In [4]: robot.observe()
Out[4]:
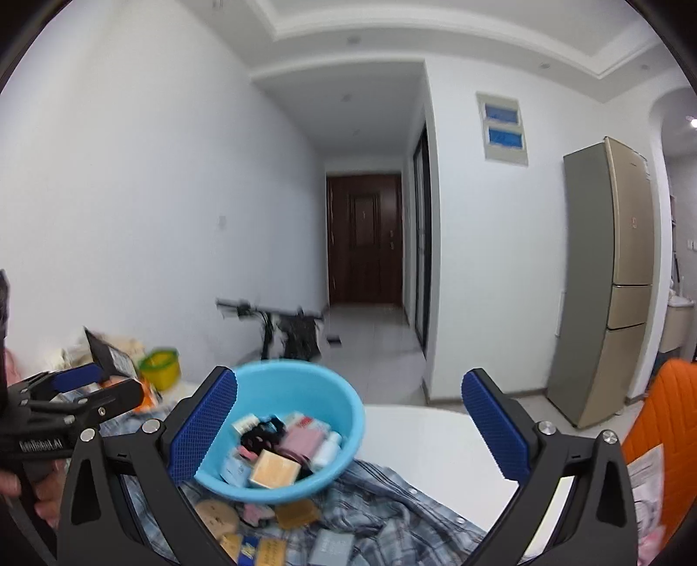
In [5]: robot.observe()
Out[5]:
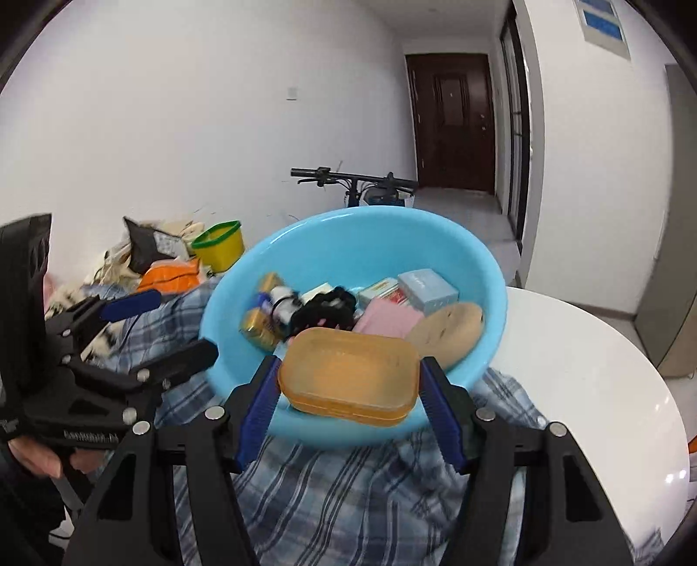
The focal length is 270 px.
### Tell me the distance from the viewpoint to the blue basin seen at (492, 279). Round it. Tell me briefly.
Maybe 21 centimetres.

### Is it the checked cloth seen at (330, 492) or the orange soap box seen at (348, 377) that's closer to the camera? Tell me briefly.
Should be the orange soap box.

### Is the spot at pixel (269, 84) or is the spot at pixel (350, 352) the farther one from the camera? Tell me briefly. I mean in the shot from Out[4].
It would be the spot at pixel (350, 352).

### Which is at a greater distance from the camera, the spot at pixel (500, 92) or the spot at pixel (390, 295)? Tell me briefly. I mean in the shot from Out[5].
It would be the spot at pixel (500, 92).

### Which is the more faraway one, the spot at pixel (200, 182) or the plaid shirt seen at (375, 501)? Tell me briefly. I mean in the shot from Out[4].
The spot at pixel (200, 182) is further.

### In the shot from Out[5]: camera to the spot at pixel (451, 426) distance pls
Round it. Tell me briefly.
Somewhere near 7 centimetres.

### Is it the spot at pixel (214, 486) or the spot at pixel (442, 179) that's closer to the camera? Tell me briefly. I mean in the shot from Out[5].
It looks like the spot at pixel (214, 486) is nearer.

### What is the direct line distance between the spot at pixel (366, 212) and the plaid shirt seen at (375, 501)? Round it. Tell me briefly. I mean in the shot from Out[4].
413 centimetres or so.

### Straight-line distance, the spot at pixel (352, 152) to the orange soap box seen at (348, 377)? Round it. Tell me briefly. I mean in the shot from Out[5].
Close to 200 centimetres.

